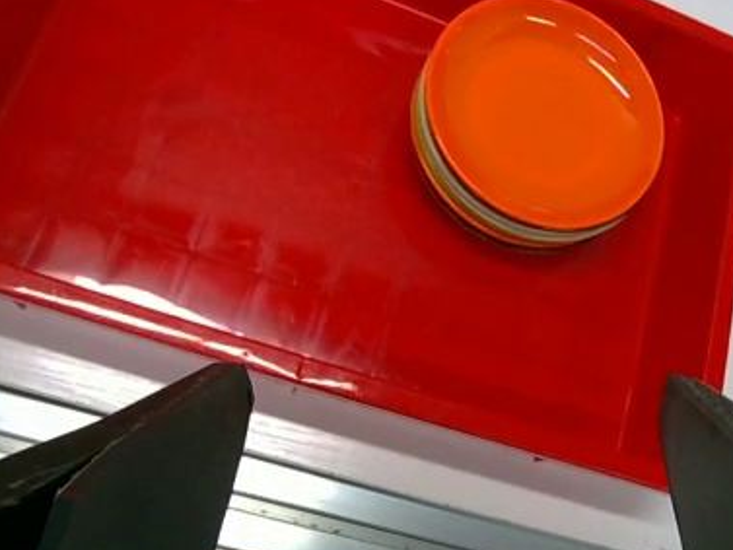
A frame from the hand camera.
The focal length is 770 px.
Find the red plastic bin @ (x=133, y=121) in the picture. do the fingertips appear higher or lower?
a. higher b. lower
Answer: b
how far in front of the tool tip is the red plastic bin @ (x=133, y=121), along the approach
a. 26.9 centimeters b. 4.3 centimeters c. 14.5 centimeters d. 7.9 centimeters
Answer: a
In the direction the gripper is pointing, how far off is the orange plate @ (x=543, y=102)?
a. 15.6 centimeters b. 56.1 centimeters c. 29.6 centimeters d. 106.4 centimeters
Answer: c
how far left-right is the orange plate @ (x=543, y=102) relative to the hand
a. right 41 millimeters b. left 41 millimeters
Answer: a
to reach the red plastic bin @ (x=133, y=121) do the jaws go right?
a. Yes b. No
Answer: b
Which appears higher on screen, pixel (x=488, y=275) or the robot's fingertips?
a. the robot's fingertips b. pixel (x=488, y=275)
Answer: b
